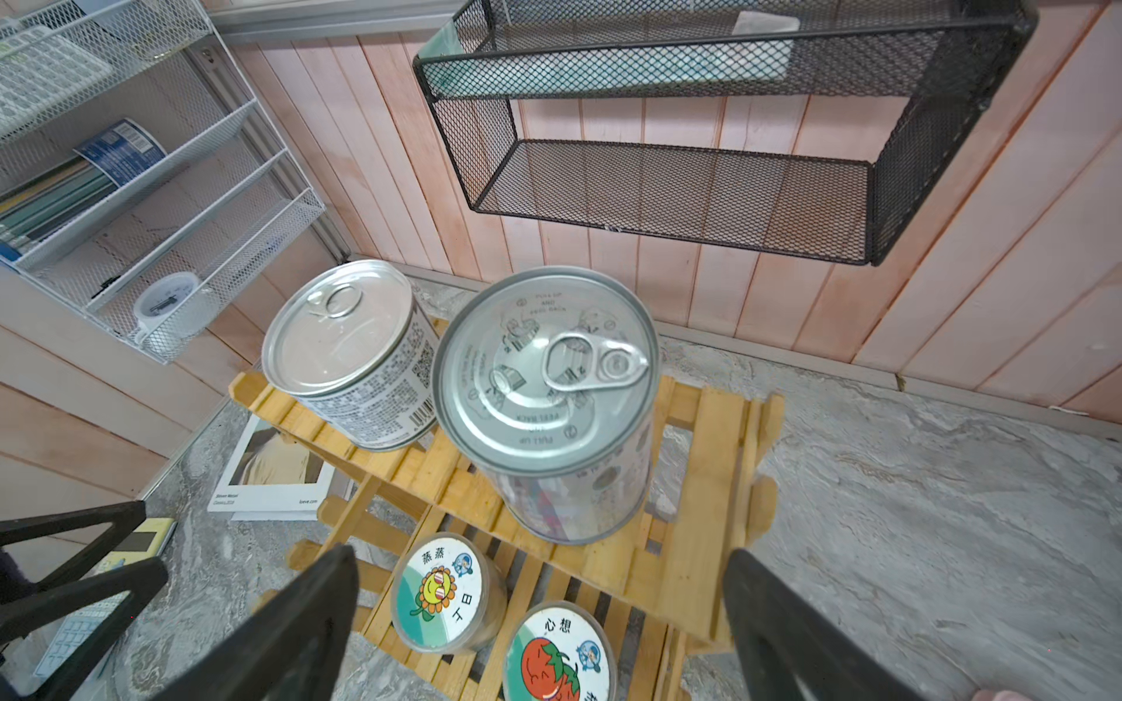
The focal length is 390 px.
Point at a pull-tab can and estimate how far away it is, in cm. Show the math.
Pixel: (547, 356)
Endpoints: (434, 393), (651, 413)
Size in pixels = √((651 - 434)² + (413 - 393)²) = 218 px
True size ≈ 6.9 cm
Distance = focal length × true size / size in pixels = 390 × 6.9 / 218 = 12.3 cm
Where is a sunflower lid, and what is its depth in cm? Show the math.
Pixel: (438, 592)
Endpoints: (390, 594), (486, 590)
Size in pixels = √((486 - 390)² + (594 - 590)²) = 96 px
True size ≈ 8.4 cm
Distance = focal length × true size / size in pixels = 390 × 8.4 / 96 = 34.1 cm
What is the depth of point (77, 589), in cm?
18.0
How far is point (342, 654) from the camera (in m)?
0.09
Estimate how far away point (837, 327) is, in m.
0.47
